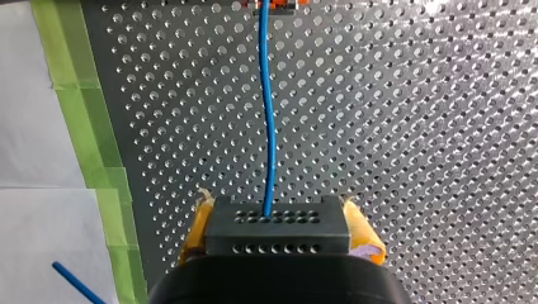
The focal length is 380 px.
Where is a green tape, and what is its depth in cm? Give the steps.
Location: (83, 127)
Edge pixels: (76, 155), (115, 144)
Span in pixels = sqrt((115 - 76)**2 + (155 - 144)**2) = 41 px
Real span ~ 4.8 cm
Distance from the camera = focal length * real span / span in pixels = 380 * 4.8 / 41 = 44.5 cm
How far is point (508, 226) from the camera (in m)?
0.470
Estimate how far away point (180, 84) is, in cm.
41.2
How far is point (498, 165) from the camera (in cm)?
43.9
